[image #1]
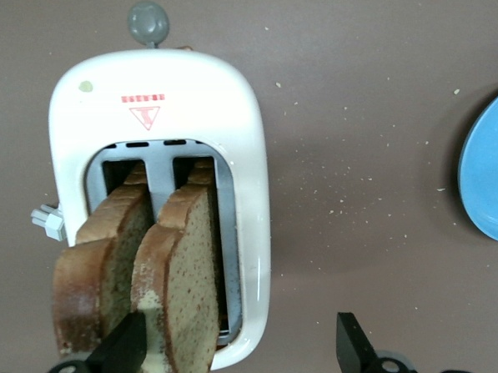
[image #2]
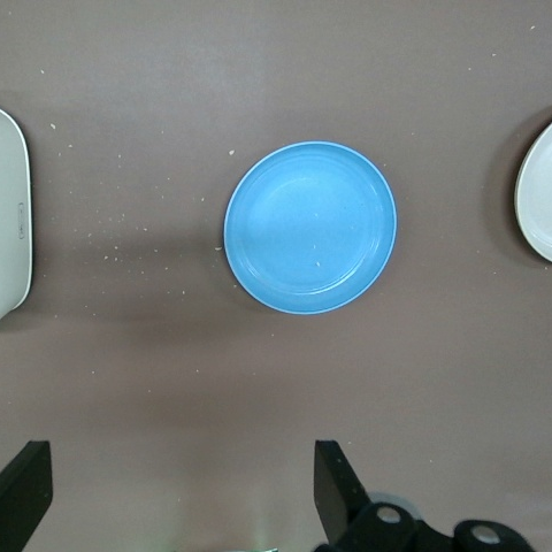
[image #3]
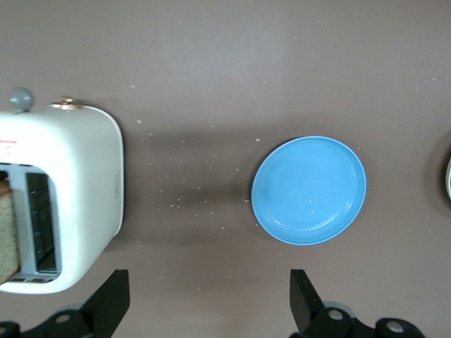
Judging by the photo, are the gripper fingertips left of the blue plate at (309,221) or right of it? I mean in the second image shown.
left
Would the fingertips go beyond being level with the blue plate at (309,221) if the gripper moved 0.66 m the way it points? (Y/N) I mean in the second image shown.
Y
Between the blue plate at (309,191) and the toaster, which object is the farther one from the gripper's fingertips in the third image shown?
blue plate
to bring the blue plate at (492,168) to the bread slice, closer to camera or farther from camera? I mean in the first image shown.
closer
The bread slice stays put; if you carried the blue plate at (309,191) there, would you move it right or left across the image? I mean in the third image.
left
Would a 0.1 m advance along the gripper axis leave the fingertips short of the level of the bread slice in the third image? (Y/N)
Y
